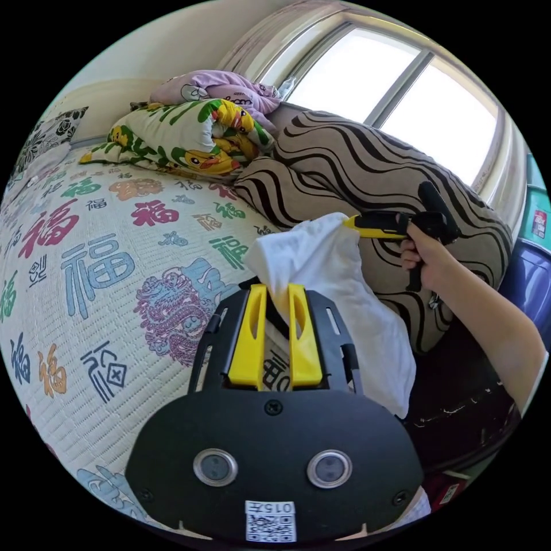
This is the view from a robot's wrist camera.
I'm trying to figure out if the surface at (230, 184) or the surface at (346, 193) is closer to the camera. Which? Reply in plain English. The closer one is the surface at (346, 193).
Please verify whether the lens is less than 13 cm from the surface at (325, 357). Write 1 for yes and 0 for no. 1
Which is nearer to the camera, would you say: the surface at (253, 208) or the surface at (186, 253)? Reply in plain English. The closer one is the surface at (186, 253).
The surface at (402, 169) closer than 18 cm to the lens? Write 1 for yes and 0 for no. 0
